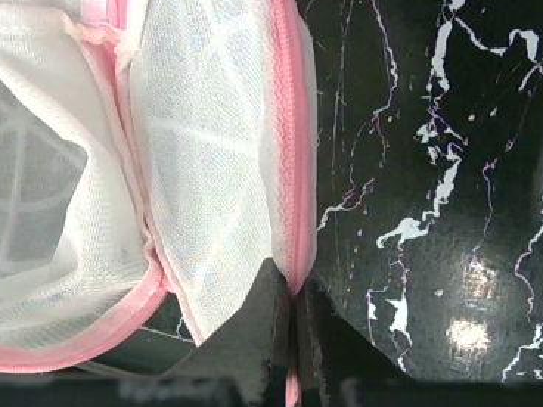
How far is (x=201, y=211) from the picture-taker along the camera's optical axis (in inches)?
8.61

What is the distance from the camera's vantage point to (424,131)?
9.00 inches

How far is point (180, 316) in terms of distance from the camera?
0.29m

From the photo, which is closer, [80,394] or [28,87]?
[80,394]

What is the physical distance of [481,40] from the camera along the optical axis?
0.700 feet

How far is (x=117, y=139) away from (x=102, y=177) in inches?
0.78

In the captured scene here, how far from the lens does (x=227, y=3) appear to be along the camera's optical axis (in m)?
0.18

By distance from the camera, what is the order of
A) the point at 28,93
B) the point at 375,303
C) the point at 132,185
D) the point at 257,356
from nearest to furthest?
the point at 257,356 → the point at 28,93 → the point at 132,185 → the point at 375,303

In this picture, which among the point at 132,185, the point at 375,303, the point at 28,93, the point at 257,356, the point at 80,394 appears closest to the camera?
the point at 80,394

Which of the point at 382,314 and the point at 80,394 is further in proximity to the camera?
the point at 382,314

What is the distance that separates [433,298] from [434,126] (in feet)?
0.24

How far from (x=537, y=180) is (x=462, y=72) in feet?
0.17

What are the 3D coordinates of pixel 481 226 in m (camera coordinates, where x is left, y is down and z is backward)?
(-0.085, 0.009, -0.229)

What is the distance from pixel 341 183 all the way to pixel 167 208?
73 millimetres

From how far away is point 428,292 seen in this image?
0.24 metres

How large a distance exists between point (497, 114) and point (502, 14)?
0.121ft

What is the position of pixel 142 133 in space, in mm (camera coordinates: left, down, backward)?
(51, -28, -233)

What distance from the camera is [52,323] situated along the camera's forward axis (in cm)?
22.0

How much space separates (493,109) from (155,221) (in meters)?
0.14

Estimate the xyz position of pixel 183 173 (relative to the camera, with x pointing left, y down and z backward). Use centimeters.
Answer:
(3.3, -1.2, -22.3)

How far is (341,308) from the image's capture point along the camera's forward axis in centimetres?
25.9

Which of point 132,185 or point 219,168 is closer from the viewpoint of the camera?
point 219,168

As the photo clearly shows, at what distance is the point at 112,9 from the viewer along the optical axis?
0.22 meters
